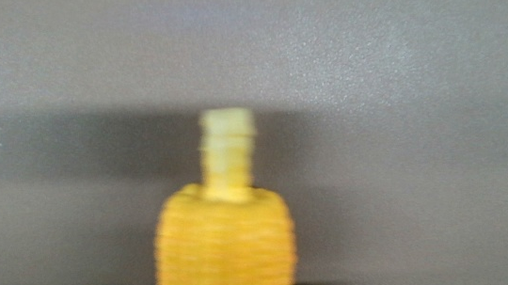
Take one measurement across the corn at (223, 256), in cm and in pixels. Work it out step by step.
Physical size ≈ 5.0 cm
Endpoints: (155, 256), (294, 256)
Size in the image = 294 - 155 = 139 px
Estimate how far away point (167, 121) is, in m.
0.144
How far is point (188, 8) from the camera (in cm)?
13.5
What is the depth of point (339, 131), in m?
0.145
